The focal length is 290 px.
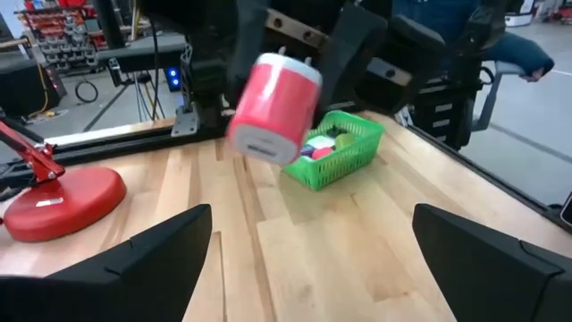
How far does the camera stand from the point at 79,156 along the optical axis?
544mm

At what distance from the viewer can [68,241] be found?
364 mm

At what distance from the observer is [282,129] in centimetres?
10.2

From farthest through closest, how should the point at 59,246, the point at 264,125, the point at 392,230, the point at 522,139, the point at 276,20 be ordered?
the point at 522,139 > the point at 59,246 > the point at 392,230 > the point at 276,20 > the point at 264,125

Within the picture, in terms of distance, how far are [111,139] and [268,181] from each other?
374mm

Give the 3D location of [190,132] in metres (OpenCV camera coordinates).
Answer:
(-0.196, -0.062, 0.578)

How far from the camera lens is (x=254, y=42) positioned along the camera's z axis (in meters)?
0.129

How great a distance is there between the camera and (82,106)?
3.612 m

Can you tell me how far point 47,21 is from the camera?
4.023 metres

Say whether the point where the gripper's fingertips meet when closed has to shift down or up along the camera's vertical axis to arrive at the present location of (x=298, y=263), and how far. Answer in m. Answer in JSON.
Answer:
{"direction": "down", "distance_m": 0.086}

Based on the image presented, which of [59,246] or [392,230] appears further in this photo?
[59,246]

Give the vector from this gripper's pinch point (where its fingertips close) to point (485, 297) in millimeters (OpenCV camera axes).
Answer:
(41, 15, -36)

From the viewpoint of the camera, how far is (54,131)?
2.945 meters

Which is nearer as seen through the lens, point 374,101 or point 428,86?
point 374,101

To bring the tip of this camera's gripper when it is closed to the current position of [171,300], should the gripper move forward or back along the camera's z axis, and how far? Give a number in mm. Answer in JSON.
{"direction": "back", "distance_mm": 32}

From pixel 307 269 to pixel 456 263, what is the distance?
228mm

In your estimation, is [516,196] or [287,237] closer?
[287,237]

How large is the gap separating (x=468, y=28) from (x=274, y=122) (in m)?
0.750

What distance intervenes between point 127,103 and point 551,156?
13.584 feet

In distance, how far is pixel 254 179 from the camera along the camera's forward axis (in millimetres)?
450

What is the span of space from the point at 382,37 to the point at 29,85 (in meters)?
4.548

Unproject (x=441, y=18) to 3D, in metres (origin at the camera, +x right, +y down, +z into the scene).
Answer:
(0.642, -0.608, 1.200)

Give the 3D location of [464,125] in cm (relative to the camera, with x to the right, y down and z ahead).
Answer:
(45.3, -9.8, 74.0)

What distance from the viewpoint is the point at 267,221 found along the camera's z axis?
366 millimetres

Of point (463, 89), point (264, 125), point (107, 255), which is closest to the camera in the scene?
point (107, 255)

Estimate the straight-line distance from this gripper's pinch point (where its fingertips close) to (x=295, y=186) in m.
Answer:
0.317

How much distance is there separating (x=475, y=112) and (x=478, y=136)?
3.116 ft
